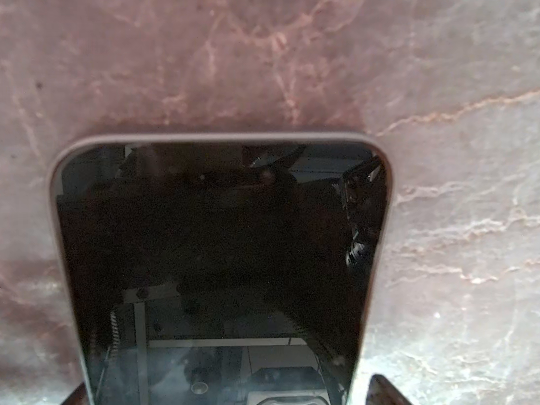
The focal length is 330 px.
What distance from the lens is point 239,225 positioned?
73mm

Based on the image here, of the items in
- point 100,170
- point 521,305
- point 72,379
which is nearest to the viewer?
point 100,170

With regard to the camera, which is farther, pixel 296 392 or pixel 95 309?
pixel 296 392

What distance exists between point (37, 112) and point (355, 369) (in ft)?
0.325

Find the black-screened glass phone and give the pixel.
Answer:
(220, 245)

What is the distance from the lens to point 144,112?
6.7 centimetres

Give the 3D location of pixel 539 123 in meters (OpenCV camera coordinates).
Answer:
(0.065, -0.018, 0.089)

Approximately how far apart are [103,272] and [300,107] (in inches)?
2.16

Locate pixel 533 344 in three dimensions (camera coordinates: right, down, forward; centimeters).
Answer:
(8.7, 4.4, 12.1)

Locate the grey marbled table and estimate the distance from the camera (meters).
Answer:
[225,15], 0.064 meters

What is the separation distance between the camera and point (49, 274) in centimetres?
7.5

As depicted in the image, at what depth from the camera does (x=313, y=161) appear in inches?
2.87

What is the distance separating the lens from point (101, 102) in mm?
64

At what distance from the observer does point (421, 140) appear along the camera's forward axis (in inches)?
3.31

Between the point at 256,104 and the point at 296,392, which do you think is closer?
the point at 256,104

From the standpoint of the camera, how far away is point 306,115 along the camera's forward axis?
0.075 m

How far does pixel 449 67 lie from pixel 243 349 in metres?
0.079

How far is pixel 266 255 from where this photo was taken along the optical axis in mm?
77

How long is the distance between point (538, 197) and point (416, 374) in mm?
62
